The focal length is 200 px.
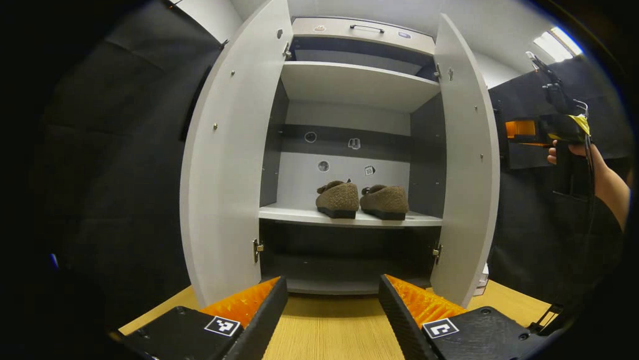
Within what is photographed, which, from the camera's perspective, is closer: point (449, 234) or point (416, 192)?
point (449, 234)

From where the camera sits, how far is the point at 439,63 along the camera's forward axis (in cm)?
40.8

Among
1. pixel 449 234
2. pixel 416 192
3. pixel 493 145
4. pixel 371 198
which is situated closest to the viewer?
pixel 493 145

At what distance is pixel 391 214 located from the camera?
15.20 inches

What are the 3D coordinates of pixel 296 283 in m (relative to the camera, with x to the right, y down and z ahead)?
(-0.060, 0.270, 0.403)

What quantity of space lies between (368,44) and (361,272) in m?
0.772

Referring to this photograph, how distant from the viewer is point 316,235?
2.074 feet

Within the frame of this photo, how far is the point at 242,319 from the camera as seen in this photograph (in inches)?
3.08

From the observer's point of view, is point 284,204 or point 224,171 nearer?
point 224,171

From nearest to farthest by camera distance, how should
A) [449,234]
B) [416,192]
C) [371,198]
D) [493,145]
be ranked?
[493,145] < [449,234] < [371,198] < [416,192]

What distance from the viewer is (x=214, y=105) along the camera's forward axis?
0.195 meters

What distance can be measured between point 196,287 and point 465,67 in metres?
0.645

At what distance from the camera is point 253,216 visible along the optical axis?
378 millimetres

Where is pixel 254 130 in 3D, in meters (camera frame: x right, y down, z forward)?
(-0.124, -0.106, 0.351)

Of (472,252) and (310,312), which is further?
(310,312)

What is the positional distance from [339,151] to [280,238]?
397mm

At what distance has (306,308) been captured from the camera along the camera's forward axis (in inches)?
17.15

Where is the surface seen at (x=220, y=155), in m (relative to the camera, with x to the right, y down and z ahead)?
(-0.129, -0.037, 0.234)

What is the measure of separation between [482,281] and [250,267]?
645mm

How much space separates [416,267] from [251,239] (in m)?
0.466

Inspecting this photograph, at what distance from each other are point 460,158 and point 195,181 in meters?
0.470

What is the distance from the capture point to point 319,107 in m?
0.693

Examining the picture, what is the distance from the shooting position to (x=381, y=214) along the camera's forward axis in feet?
1.326
